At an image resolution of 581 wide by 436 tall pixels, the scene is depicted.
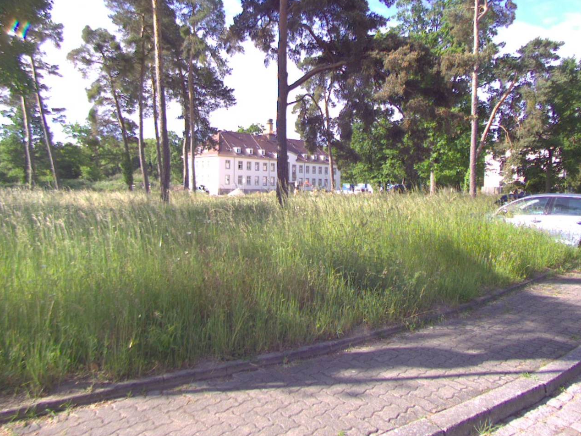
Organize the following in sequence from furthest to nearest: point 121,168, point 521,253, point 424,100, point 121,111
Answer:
point 121,111, point 121,168, point 424,100, point 521,253

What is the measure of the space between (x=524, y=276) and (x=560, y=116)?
223ft

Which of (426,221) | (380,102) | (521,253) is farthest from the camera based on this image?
(380,102)

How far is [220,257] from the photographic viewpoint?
4914 mm

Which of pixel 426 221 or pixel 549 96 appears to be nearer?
pixel 426 221

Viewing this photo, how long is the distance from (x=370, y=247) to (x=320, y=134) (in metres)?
10.6

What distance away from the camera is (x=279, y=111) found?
16525mm

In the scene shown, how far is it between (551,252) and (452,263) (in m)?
3.21

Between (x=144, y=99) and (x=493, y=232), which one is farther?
(x=144, y=99)

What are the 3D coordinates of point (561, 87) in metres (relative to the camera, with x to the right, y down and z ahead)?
(38.15, -17.70, 64.57)

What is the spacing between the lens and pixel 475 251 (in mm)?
7077

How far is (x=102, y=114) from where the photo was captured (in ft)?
176

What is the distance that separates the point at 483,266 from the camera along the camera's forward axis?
6.77 m

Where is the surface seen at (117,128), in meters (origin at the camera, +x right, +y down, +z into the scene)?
(-21.66, -10.80, 55.91)

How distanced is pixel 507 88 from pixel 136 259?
2400 inches

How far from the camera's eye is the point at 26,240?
15.2ft

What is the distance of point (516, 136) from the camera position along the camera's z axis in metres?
57.4

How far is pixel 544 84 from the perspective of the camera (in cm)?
5236

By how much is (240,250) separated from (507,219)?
5.20 metres

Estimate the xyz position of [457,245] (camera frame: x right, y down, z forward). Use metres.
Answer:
(2.59, 0.41, 7.18)

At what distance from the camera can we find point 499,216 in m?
8.36

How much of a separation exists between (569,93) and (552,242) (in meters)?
64.6

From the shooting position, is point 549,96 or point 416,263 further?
point 549,96
